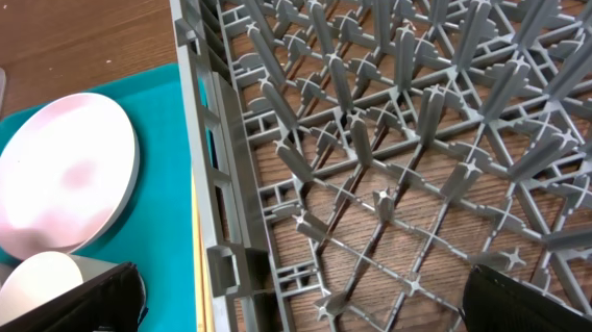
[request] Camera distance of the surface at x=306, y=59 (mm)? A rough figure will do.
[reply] 344 millimeters
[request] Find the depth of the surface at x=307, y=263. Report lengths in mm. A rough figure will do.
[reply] 278 millimeters
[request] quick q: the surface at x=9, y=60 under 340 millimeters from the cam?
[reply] no
